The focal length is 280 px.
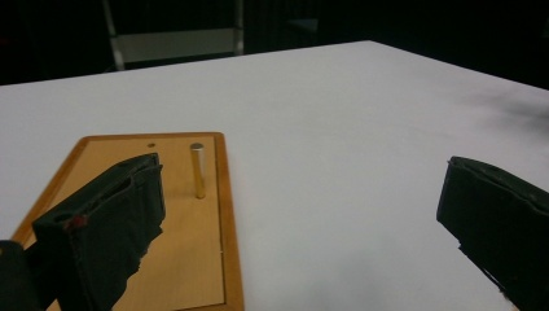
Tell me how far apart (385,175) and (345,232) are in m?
0.088

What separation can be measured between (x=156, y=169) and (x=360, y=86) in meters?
0.425

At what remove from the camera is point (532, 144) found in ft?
1.087

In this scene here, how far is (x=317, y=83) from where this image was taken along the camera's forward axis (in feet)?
1.469

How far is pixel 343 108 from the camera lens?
375 millimetres

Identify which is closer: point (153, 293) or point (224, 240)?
point (153, 293)

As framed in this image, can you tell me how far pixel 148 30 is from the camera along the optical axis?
172.1cm

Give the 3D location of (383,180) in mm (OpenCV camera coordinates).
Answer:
(99, 23, 250)

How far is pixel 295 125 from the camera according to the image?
1.065 ft

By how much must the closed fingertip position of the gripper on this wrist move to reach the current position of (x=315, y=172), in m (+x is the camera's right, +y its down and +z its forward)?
(0.027, 0.009, 0.139)

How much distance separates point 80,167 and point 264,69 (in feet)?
1.129

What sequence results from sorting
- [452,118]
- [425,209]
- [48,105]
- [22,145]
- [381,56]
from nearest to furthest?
[425,209] → [22,145] → [48,105] → [452,118] → [381,56]

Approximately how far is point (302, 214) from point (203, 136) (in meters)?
0.112

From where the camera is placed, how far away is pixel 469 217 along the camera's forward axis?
0.248 ft

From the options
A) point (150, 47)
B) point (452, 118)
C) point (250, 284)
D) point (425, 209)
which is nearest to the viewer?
point (250, 284)

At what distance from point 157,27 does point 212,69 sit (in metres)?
1.576

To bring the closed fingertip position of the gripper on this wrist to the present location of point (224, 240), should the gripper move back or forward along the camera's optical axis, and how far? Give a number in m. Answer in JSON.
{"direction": "forward", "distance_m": 0.050}

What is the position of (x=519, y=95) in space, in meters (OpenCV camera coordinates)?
(0.416, -0.101, 0.469)

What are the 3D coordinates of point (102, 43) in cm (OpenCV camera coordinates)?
(-99.3, -65.0, 162.2)

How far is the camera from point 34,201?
0.197 meters

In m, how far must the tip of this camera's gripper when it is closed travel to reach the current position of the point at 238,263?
0.072

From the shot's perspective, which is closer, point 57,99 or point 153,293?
point 153,293

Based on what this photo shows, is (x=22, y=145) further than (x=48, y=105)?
No

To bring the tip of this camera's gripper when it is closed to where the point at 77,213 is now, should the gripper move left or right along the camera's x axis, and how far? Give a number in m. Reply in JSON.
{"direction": "left", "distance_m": 0.049}

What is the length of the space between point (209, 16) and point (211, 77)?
1.673 m

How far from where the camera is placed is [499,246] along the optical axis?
0.068 meters

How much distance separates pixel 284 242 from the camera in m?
0.185
